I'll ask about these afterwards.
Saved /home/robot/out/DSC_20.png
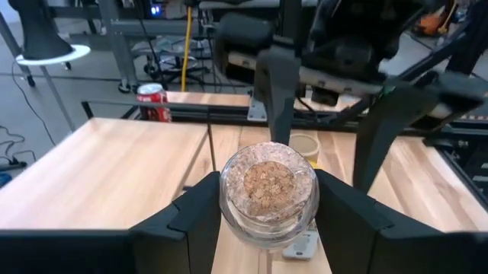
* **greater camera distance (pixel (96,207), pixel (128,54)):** pixel (128,54)
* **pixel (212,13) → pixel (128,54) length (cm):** 179
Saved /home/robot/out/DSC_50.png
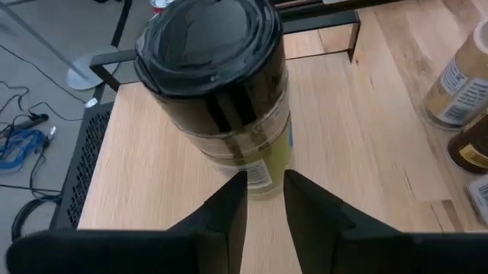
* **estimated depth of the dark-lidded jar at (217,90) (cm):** 6
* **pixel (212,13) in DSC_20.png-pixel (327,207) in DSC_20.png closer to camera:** pixel (327,207) in DSC_20.png
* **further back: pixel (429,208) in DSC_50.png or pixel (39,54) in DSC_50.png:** pixel (39,54) in DSC_50.png
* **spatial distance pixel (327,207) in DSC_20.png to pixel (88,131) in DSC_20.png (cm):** 39
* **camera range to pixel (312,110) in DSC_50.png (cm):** 17
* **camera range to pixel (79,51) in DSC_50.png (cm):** 184
